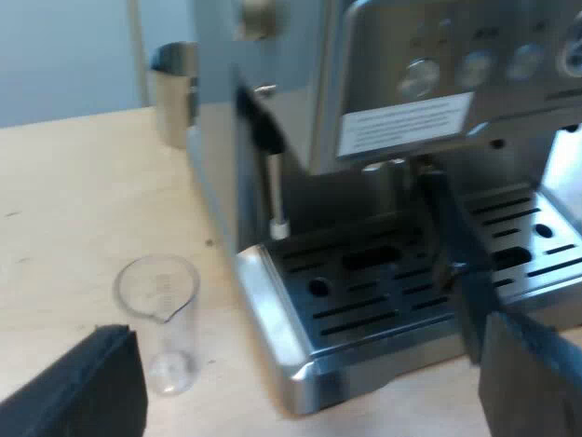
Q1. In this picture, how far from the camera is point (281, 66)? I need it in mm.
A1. Point (281, 66) sits about 281 millimeters away.

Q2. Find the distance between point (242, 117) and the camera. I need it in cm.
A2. It's about 38.3 centimeters away.

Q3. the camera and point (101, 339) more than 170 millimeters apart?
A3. no

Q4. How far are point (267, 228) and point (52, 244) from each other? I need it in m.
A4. My estimate is 0.207 meters.

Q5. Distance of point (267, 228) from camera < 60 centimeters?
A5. yes

